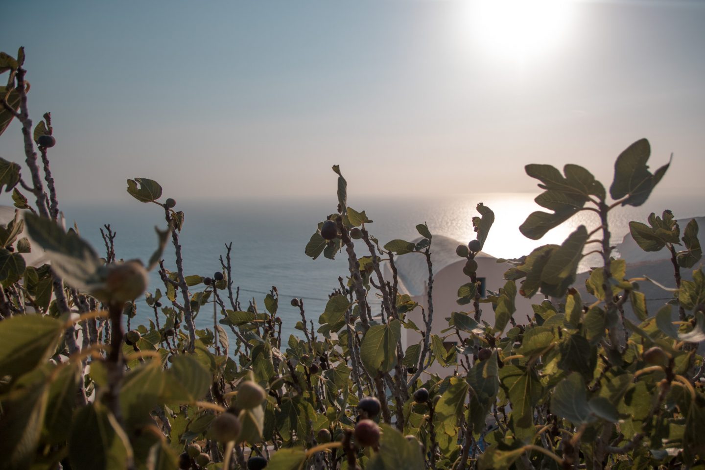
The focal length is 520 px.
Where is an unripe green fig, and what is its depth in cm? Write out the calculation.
Position in the image: (124, 282)
Edges: (99, 297), (145, 269)
Span in pixels = √((145 − 99)² + (297 − 269)²) = 54 px
Physical span ≈ 4.3 cm
Depth = focal length × physical span / span in pixels = 520 × 4.3 / 54 = 41.4 cm
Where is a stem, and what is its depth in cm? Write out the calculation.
Position in the image: (182, 285)
Edges: (166, 205), (192, 349)
Span in pixels = √((192 − 166)² + (349 − 205)²) = 146 px
Physical span ≈ 26.7 cm
Depth = focal length × physical span / span in pixels = 520 × 26.7 / 146 = 95.1 cm
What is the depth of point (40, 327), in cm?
42.9
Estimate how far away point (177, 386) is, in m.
0.428
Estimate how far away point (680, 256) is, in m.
1.033
